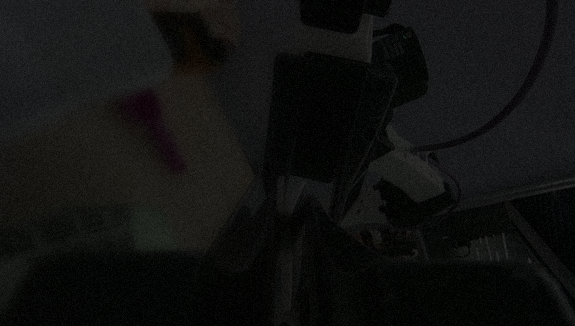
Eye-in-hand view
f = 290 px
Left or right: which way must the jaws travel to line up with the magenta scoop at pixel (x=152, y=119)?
left

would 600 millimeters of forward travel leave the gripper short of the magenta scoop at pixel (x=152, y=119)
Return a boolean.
false

